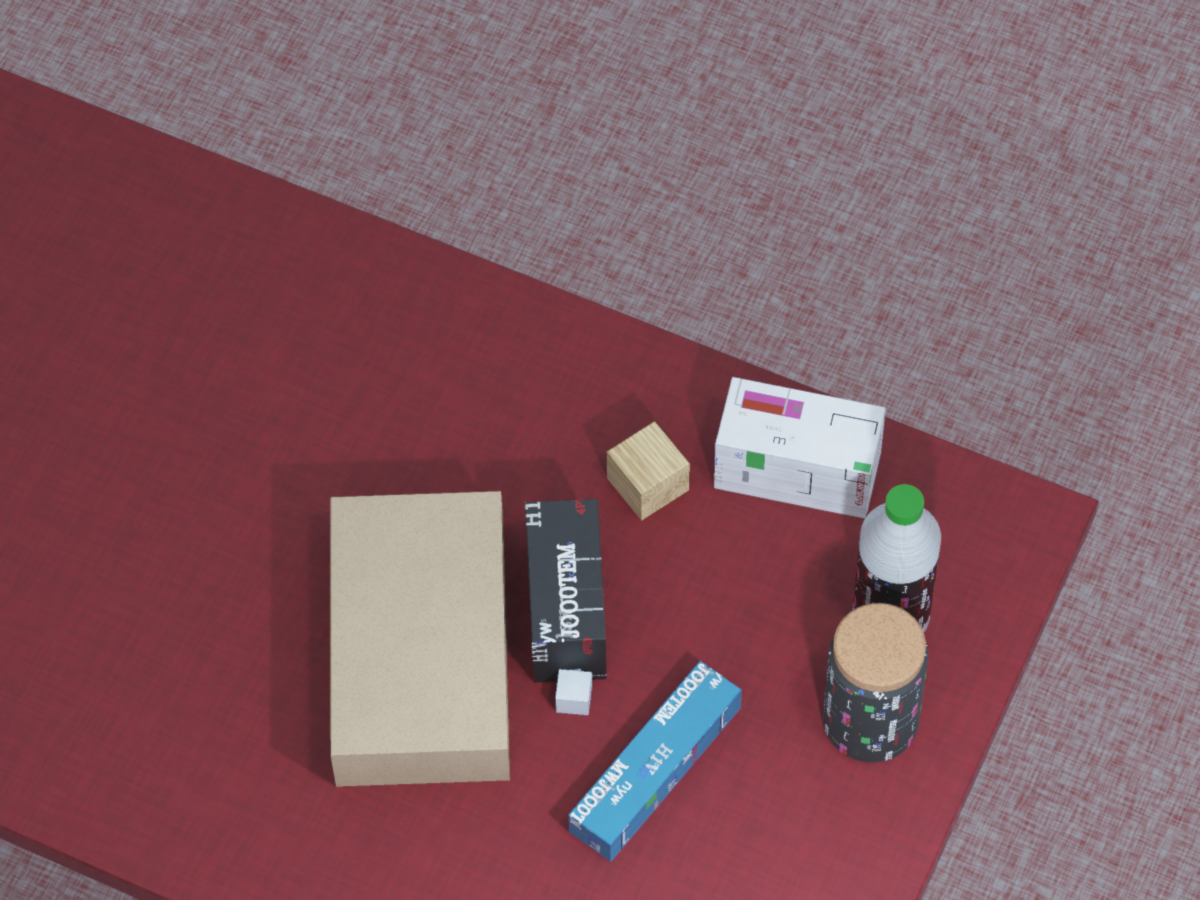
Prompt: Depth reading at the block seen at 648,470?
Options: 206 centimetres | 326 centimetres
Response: 326 centimetres

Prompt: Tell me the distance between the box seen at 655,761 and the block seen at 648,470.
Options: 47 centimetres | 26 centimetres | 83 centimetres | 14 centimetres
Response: 26 centimetres

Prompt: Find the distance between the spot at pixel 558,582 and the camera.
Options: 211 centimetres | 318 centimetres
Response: 318 centimetres

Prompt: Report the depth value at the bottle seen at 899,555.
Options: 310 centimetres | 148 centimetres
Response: 310 centimetres

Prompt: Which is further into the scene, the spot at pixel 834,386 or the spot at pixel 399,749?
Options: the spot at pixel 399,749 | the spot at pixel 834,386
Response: the spot at pixel 834,386

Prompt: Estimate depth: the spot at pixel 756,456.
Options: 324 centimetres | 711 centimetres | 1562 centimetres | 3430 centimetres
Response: 324 centimetres

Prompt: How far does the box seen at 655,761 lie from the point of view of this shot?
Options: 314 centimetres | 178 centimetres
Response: 314 centimetres

